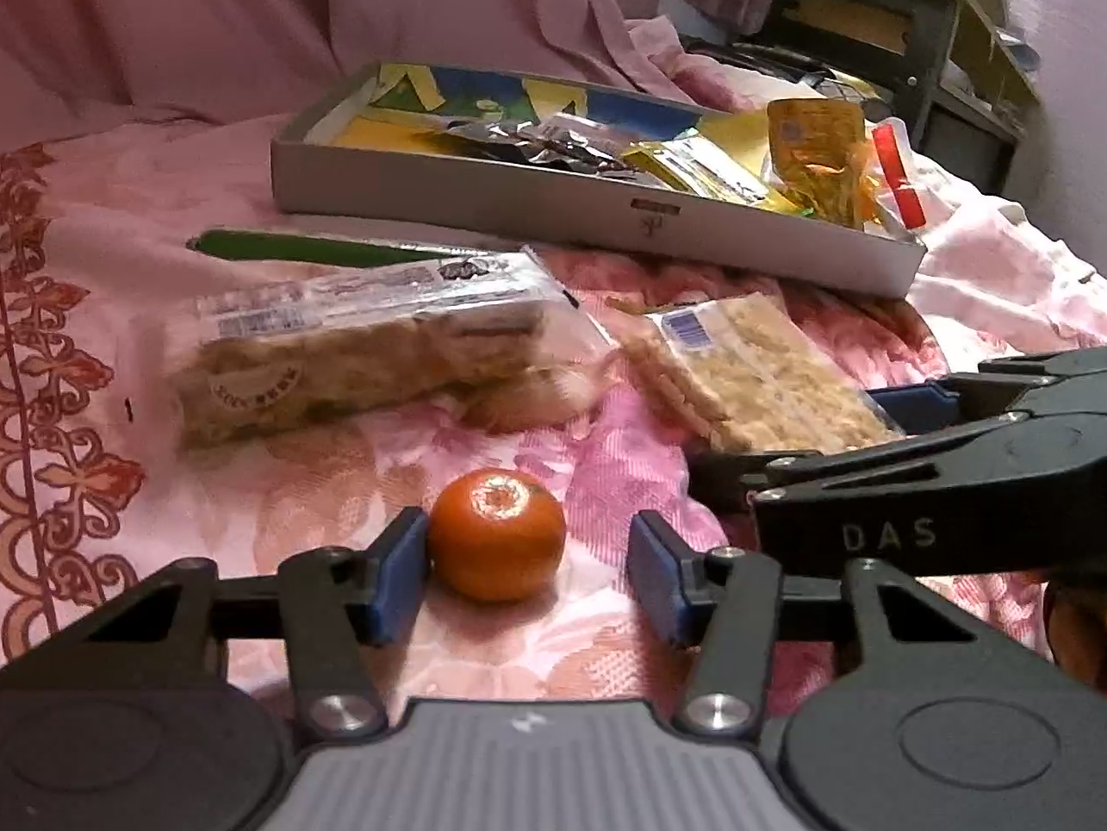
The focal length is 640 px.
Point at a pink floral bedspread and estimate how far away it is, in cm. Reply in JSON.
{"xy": [11, 483], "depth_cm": 12.8}
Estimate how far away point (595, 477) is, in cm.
18.3
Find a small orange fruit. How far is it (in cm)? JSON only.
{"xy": [494, 537], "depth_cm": 14.1}
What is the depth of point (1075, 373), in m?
0.145
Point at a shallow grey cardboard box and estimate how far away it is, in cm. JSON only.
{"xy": [500, 199], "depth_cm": 28.7}
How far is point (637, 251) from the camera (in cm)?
30.5
